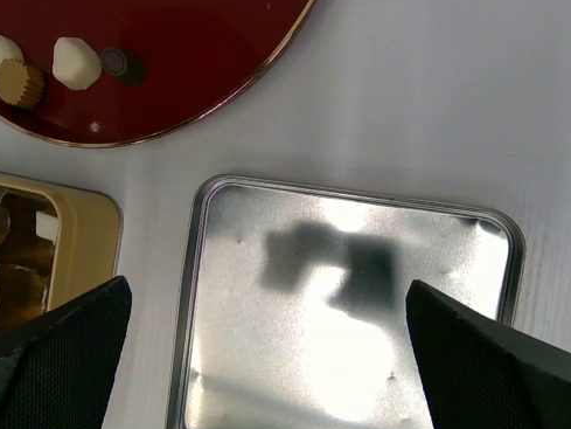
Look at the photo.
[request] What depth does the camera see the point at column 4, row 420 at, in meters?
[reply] About 0.079m.
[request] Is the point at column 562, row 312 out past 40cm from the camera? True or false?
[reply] False
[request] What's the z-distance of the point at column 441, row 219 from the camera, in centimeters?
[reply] Looks like 25.2cm.
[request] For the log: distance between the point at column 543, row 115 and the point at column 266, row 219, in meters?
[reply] Just about 0.159m.
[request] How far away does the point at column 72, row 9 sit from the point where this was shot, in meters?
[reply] 0.308m.
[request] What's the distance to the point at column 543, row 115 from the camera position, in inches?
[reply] Roughly 9.5in.
